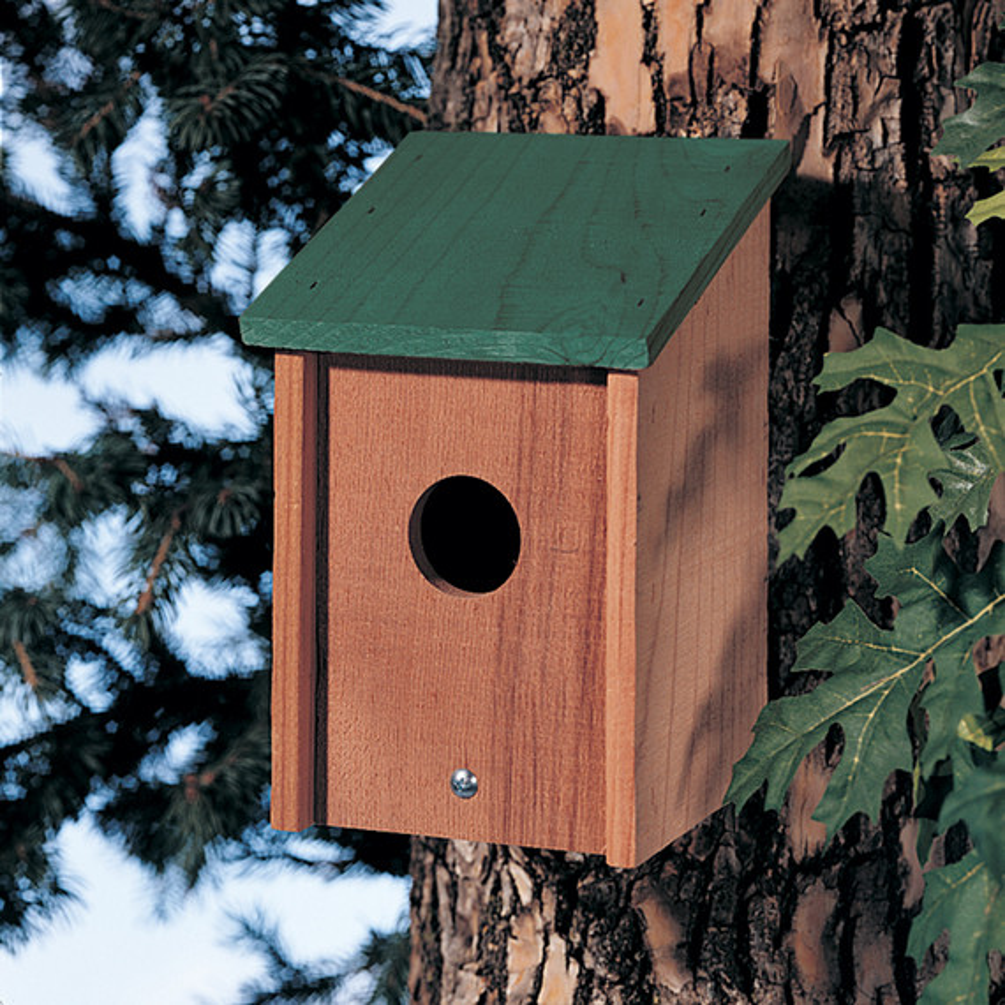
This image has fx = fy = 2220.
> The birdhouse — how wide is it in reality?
about 150 millimeters
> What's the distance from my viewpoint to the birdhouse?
about 662 millimeters
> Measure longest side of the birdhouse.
about 215 millimeters
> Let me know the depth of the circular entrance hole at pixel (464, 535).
about 772 millimeters
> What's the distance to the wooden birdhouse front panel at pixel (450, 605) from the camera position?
about 674 millimeters
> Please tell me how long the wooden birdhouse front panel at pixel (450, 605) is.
about 143 millimeters
